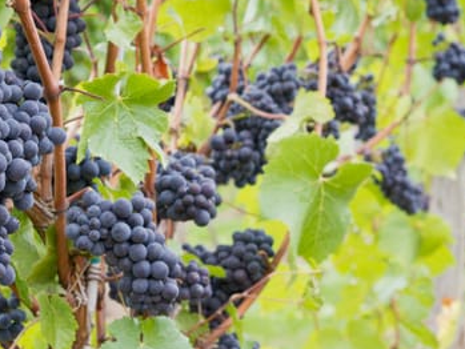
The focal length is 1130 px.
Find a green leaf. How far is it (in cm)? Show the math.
Location: (311, 193)
Edge pixels: (300, 136), (321, 260)
Size in the image = sqrt((321 - 300)^2 + (260 - 136)^2) = 126 px
Real size ≈ 12.1 cm
Depth = focal length * real size / size in the image = 1130 * 12.1 / 126 = 108.5 cm
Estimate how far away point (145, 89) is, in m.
0.92
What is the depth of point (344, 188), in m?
1.08
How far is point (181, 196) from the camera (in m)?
1.00
